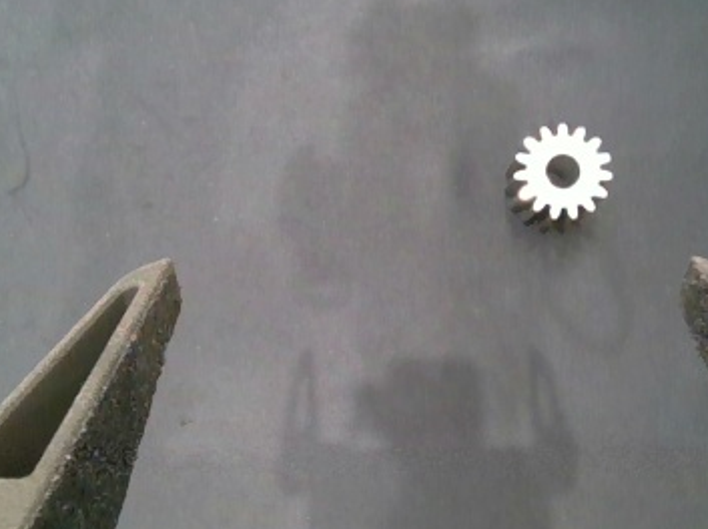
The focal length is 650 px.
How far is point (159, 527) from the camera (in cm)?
29.9
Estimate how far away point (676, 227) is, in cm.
29.9
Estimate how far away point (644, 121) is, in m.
0.303
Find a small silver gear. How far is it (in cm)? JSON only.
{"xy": [558, 175], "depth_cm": 28.9}
